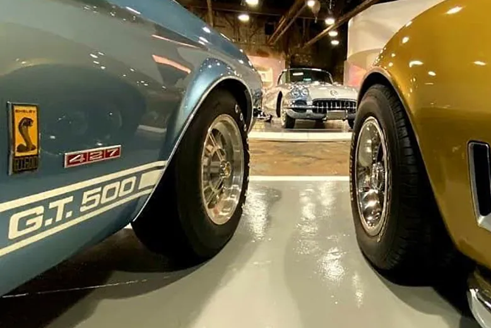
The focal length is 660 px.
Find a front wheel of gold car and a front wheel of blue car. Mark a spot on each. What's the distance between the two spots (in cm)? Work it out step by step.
Front wheel of gold car: at (396, 194), depth ≈ 218.0 cm
Front wheel of blue car: at (201, 186), depth ≈ 246.7 cm
Offset in the image plane ≈ 69.8 cm
Depth offset = 246.7 − 218.0 = 28.7 cm
Total distance = √(offset in the image plane² + depth offset²) = √(69.8² + 28.7²) = 75.5 cm
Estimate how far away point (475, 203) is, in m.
1.709
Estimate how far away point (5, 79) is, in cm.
145.9
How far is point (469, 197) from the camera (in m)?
1.727
